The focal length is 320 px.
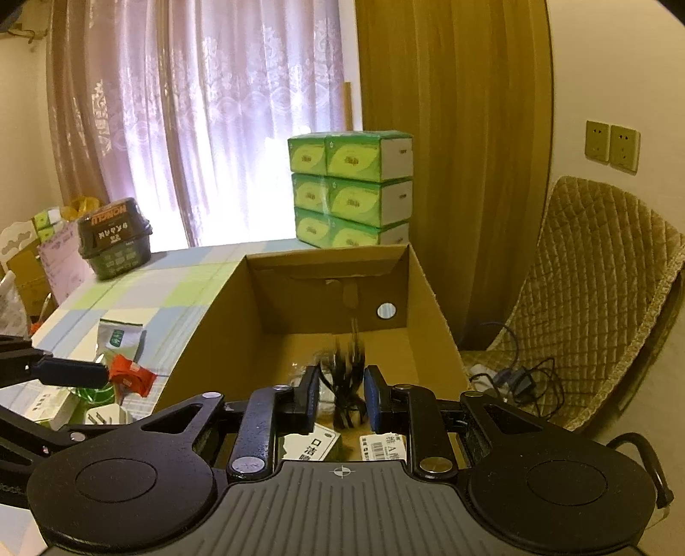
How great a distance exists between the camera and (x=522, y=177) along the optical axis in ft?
2.295

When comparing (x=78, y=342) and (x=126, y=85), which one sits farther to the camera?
(x=126, y=85)

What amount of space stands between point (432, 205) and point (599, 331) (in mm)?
483

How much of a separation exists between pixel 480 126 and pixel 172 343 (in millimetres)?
786

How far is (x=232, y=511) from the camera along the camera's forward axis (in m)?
0.044

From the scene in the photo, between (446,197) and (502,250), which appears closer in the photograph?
(446,197)

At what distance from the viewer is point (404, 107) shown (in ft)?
2.029

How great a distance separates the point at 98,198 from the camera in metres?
1.447

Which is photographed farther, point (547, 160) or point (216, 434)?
point (547, 160)

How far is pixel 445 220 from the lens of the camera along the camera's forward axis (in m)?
0.761

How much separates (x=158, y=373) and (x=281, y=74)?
142.0 cm

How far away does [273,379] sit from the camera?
0.385m

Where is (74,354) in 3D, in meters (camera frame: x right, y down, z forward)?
(-0.487, 0.107, 0.435)

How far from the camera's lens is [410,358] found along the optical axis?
40.0 centimetres

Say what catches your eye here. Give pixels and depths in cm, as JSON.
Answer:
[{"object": "white plug adapter", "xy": [105, 415], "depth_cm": 28.7}]

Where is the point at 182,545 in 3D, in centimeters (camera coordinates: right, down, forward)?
(-2.4, 3.8, 3.4)

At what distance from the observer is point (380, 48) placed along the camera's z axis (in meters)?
0.544

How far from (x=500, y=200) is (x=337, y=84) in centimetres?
98.2
